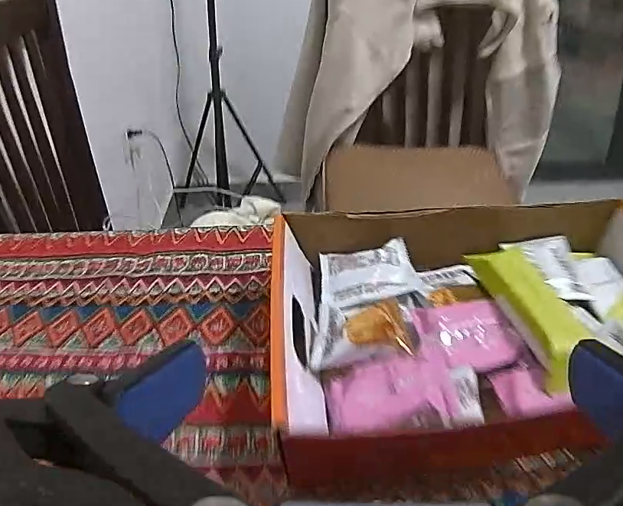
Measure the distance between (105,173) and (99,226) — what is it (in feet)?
0.81

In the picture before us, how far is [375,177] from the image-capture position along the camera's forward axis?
3.674ft

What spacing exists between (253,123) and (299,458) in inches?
62.61

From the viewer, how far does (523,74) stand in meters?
1.12

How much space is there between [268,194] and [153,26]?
0.71m

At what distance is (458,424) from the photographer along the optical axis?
0.996 ft

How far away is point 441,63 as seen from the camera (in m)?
1.15

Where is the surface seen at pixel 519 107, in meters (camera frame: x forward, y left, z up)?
(1.156, -0.448, 0.315)

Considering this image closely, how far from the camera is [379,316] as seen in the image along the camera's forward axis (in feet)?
1.36

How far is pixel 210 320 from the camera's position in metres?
0.48

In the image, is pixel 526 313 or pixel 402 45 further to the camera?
pixel 402 45

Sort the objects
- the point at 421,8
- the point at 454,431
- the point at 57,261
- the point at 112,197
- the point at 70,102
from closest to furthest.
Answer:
the point at 454,431
the point at 57,261
the point at 70,102
the point at 421,8
the point at 112,197

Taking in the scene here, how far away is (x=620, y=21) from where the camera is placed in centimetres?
177.7

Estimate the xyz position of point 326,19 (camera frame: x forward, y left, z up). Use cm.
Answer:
(110.6, -2.2, 47.7)

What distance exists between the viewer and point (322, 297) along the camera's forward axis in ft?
1.56

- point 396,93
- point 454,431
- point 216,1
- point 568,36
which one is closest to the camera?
point 454,431

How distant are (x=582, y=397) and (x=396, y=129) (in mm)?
1166

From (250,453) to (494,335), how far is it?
198 mm

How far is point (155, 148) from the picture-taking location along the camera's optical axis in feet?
5.29

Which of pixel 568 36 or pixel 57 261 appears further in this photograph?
pixel 568 36

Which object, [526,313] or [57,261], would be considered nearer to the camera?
[526,313]

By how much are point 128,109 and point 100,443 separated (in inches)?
56.19

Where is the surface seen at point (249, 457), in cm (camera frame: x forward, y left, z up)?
(36.9, 4.5, -13.8)
